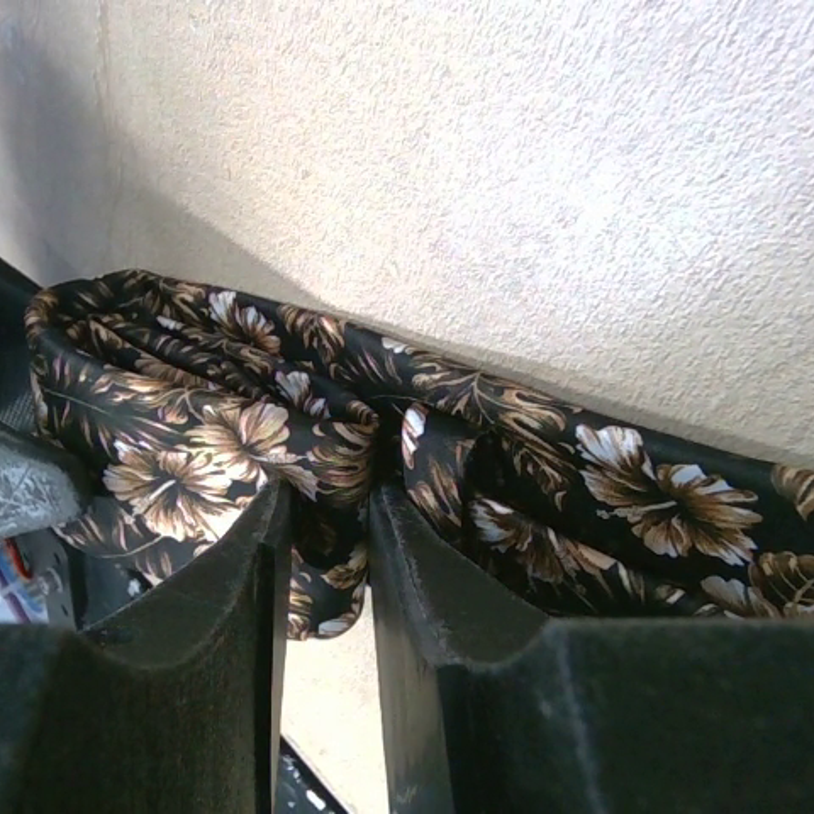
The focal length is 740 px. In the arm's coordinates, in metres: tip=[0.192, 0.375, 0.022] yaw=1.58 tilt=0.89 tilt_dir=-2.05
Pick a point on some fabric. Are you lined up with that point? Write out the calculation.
Fabric: at (212, 390)
Where the gripper would land if lowered vertically: (375, 471)
Offset right in the picture ≈ -0.020 m
Offset up in the picture ≈ 0.021 m
Picture right, in the arm's axes = (cos(yaw), sin(yaw)) = (cos(1.58), sin(1.58)) = (-0.009, 1.000)
Picture up, in the arm's axes = (-sin(yaw), cos(yaw)) = (-1.000, -0.009)
Move = offset right · picture right + offset up · picture up = -0.020 · (-0.009, 1.000) + 0.021 · (-1.000, -0.009) = (-0.021, -0.020) m
New position = tip + move = (0.192, 0.375) + (-0.021, -0.020) = (0.171, 0.355) m
Distance to move = √((-0.021)² + (-0.020)²) = 0.029 m
Lined up (within 0.02 m)? 0.029 ≥ 0.02, so no
